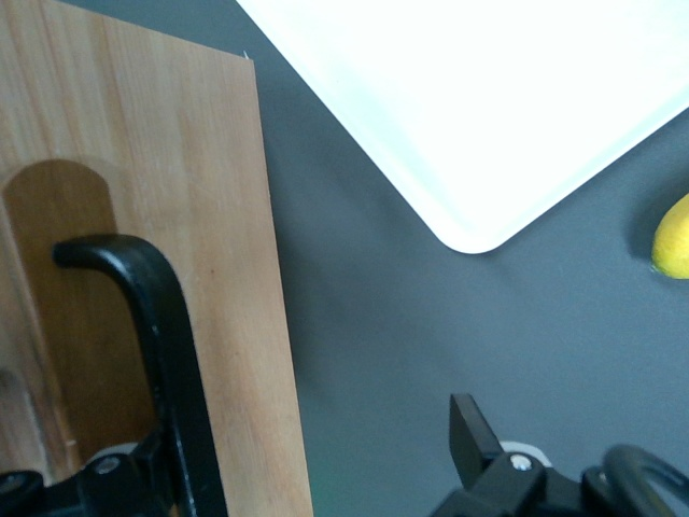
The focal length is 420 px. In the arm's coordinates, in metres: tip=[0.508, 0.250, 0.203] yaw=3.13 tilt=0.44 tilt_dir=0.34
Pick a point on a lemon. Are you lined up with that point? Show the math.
Lemon: pixel (671, 241)
Spot straight below the gripper: (444, 255)
Gap right in the image ≈ 0.147 m
Gap up in the image ≈ 0.031 m
Image right, in the arm's axes = (cos(yaw), sin(yaw)) = (cos(3.13), sin(3.13)) = (-1.000, 0.012)
Image up, in the arm's axes = (-sin(yaw), cos(yaw)) = (-0.012, -1.000)
Move = gap right × image right + gap up × image up = 0.147 × (-1.000, 0.012) + 0.031 × (-0.012, -1.000) = (-0.147, -0.029) m
New position = tip + move = (0.508, 0.250) + (-0.147, -0.029) = (0.361, 0.221) m
Distance to move = √((-0.147)² + (-0.029)²) = 0.150 m
Lined up (within 0.02 m)? 0.150 ≥ 0.02, so no
